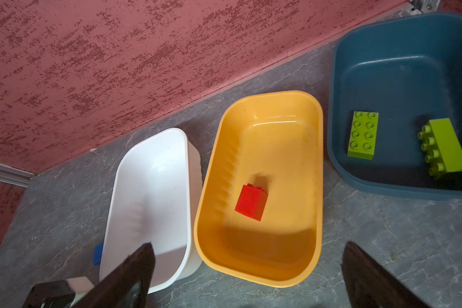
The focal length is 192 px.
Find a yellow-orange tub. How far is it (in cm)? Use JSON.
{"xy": [270, 119], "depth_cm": 35.5}
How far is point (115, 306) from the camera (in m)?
0.068
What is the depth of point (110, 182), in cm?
47.3
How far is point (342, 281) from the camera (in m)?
0.231
